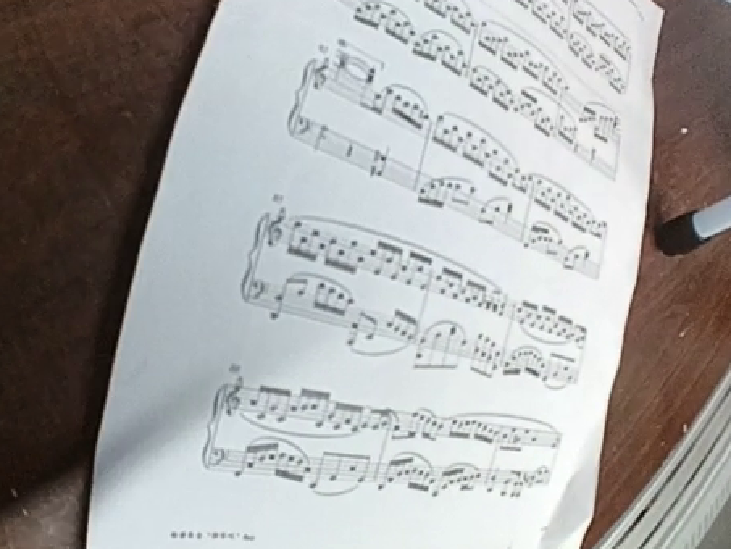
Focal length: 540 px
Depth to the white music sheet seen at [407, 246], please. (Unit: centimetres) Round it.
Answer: 17 centimetres
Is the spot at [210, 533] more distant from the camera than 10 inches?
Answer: no
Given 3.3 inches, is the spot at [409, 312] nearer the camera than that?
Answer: no
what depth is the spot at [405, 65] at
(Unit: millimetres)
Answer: 164 millimetres
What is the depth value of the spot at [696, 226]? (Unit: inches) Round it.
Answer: 9 inches
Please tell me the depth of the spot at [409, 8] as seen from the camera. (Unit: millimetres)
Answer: 164 millimetres
